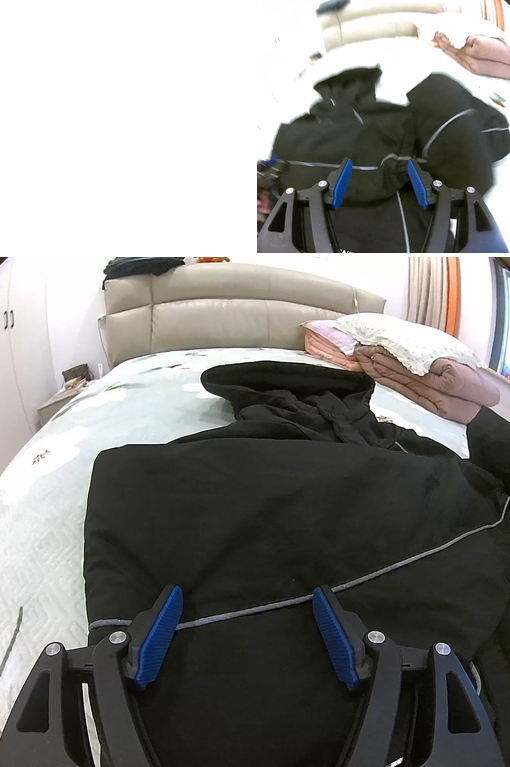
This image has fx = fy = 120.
Can you tell if the point at <342, 146> is more than 40 cm away from the camera? no
Looking at this photo, what's the depth of the gathered sleeve cuff @ <392, 167>? In centimetres, please. Tell me briefly. 19.1 cm or so.
What's the camera depth reading for the jacket @ <346, 136>? In centimetres, please. Tell me briefly. The depth is 25.0 cm.
depth of the point at <288, 181> relative to the point at <385, 230>, how much more
In centimetres, please. Tell me briefly. Depth difference is 6.1 cm.
Compared with the point at <400, 120>, is the point at <401, 87> farther from the camera? yes
